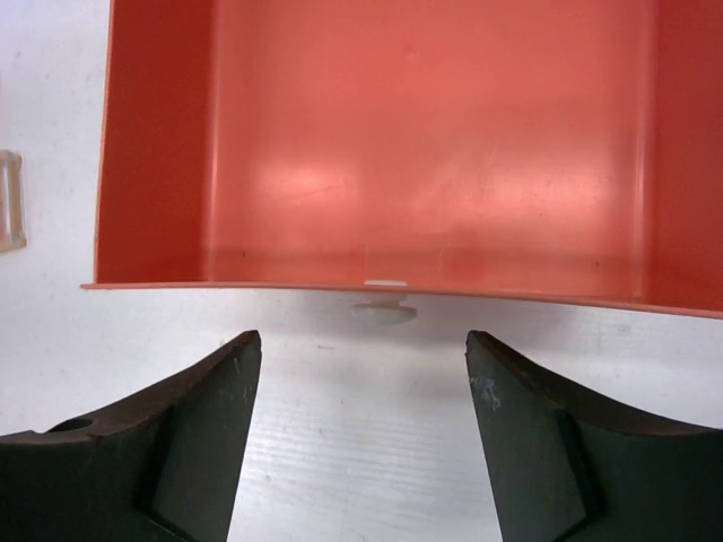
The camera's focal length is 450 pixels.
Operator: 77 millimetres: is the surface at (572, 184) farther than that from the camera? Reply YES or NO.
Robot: YES
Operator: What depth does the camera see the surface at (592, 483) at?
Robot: 67 millimetres
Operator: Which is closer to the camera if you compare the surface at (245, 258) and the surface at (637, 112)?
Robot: the surface at (637, 112)
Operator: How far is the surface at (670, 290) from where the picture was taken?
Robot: 144 millimetres
